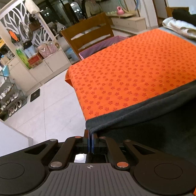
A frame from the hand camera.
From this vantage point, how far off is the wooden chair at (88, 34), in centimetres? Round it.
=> 86 cm
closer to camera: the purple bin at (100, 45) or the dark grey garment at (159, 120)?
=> the dark grey garment
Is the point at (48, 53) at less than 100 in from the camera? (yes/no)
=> yes
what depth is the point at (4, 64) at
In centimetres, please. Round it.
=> 159 cm
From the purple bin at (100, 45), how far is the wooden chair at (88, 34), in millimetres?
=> 140 mm
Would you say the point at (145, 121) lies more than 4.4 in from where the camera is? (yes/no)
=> yes
